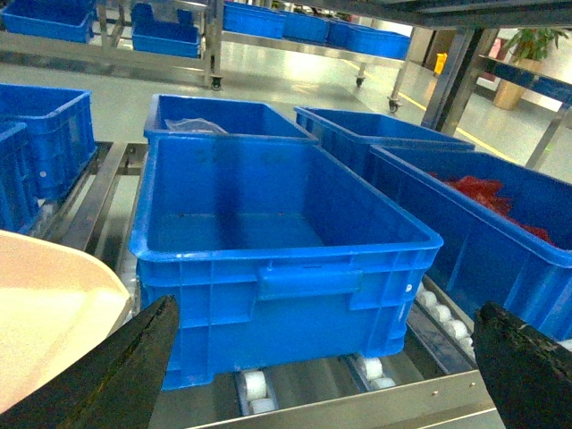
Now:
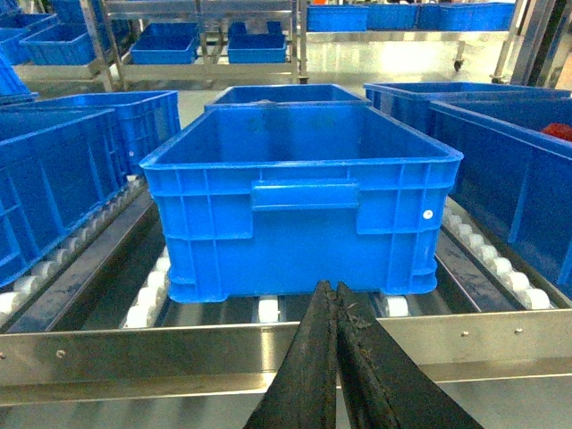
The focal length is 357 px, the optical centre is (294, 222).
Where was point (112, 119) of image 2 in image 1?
[23, 136]
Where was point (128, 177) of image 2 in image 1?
[39, 202]
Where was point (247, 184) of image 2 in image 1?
[253, 272]
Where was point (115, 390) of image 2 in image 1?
out of view
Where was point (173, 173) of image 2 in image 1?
[176, 265]
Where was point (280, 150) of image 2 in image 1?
[225, 182]
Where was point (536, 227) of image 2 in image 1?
[470, 281]
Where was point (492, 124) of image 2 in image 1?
[434, 184]
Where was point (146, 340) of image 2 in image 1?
out of view
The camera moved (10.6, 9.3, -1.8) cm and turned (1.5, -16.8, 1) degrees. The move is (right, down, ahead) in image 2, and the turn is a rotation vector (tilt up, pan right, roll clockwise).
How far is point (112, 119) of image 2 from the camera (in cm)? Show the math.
In image 1: (23, 136)
Lens distortion: small
Without the rotation = (23, 136) rotated by (-1.5, 16.8, -1) degrees = (161, 161)
Parallax in x = 161 - 112 = 49 px
Pixels from centre = 161 - 294 = -133 px
Depth = (focal length * move right - pixels from centre * move ahead) / parallax = (357 * 10.6 - (-133) * (-1.8)) / 49 = (3784.2 - 239.4) / 49 = 3544.8 / 49 = 72.3 cm
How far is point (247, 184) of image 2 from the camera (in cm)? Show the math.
In image 1: (253, 272)
Lens distortion: small
Without the rotation = (253, 272) rotated by (-1.5, 16.8, -1) degrees = (360, 282)
Parallax in x = 360 - 247 = 113 px
Pixels from centre = 360 - 294 = 66 px
Depth = (focal length * move right - pixels from centre * move ahead) / parallax = (357 * 10.6 - 66 * (-1.8)) / 113 = (3784.2 - (-118.8)) / 113 = 3903 / 113 = 34.5 cm
